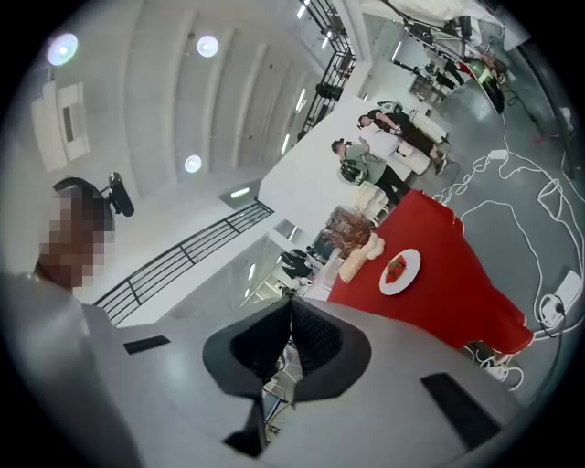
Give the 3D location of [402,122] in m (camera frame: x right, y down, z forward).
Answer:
(1.589, -1.571, 1.361)

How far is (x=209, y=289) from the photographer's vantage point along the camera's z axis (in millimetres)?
3112

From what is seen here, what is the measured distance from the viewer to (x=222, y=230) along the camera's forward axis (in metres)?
3.780

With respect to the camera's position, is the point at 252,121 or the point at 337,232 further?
the point at 252,121

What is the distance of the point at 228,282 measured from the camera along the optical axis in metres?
3.853

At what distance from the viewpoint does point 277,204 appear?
4424mm

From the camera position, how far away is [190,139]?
11.258ft

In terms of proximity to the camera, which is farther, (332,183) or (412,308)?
(332,183)

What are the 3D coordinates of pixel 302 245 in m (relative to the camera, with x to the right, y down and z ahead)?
(0.315, 0.459, 4.536)

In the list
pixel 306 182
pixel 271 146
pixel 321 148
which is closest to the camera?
pixel 321 148

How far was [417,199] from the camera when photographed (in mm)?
457

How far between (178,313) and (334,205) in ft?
15.192

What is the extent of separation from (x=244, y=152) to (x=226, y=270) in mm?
4976

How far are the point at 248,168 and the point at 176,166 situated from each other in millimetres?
3192

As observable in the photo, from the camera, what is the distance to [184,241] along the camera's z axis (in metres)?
3.060

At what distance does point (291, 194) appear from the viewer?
13.081 ft

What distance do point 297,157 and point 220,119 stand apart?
3.308 metres

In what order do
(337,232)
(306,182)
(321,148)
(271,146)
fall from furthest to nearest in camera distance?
(271,146), (306,182), (321,148), (337,232)

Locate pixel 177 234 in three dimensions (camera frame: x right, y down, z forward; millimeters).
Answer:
(-3120, 79, 3129)

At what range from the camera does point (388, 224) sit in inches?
24.56

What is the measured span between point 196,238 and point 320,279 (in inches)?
132.83

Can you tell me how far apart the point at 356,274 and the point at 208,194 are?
17.405ft

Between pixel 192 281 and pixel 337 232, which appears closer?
pixel 337 232
